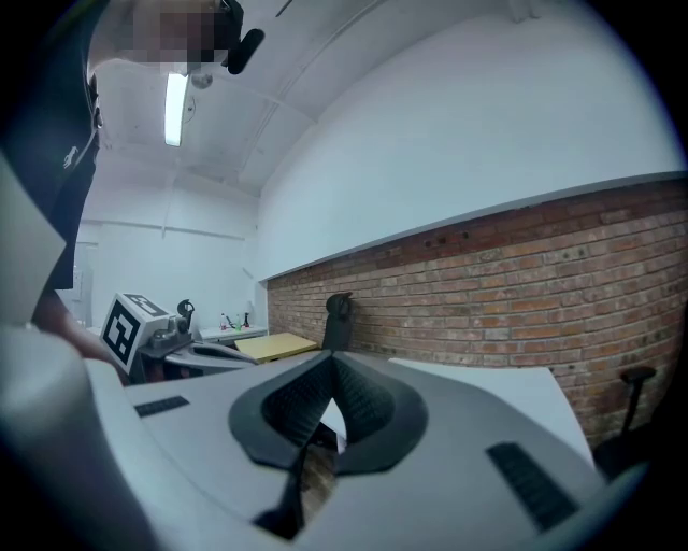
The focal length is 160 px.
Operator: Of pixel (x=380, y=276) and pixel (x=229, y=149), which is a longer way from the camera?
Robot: My answer is pixel (x=229, y=149).
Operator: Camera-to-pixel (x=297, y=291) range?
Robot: It's 161cm away.
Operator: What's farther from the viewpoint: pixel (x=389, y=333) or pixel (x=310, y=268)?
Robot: pixel (x=310, y=268)
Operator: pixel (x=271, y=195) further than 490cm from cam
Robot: No
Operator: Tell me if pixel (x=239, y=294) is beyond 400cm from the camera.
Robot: No
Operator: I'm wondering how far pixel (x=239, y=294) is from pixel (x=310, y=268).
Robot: Straight line: 129cm.
